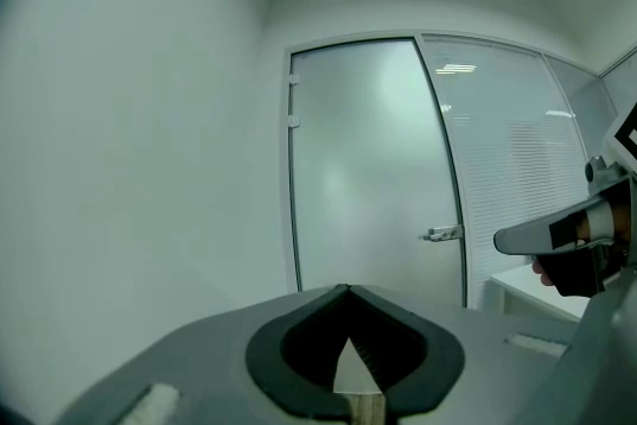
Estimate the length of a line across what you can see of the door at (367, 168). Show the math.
Physical size: about 86.1 cm
Edges: (291, 172), (451, 165)
Size in the image = sqrt((451 - 291)^2 + (172 - 165)^2) = 160 px
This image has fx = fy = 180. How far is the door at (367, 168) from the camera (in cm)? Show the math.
Depth = focal length * physical size / size in the image = 180 * 86.1 / 160 = 96.9 cm
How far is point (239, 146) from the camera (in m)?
0.898
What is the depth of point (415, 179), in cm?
86.3
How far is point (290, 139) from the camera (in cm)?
98.9
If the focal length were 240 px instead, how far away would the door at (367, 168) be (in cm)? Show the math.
Depth = focal length * physical size / size in the image = 240 * 86.1 / 160 = 129.2 cm
